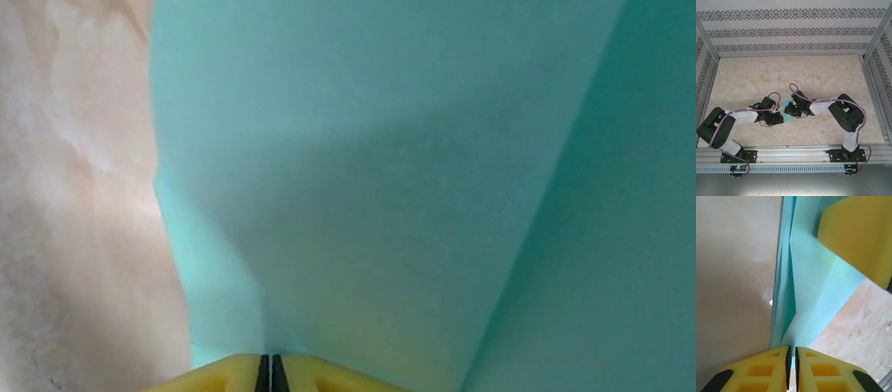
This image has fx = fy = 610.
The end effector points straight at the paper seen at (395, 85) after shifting 1 cm right and 5 cm up.
